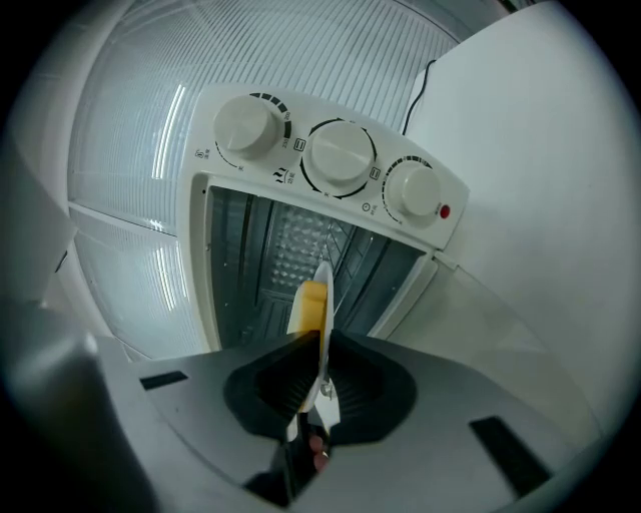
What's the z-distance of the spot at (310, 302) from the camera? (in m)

0.111 m, roughly.

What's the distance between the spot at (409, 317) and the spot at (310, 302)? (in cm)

Straight line: 13.5 cm.

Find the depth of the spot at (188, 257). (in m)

It's about 0.108 m away.

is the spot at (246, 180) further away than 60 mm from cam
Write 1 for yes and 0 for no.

1

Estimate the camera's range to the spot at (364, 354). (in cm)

The spot at (364, 354) sits about 6.9 cm away.

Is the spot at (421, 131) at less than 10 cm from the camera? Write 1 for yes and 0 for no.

0

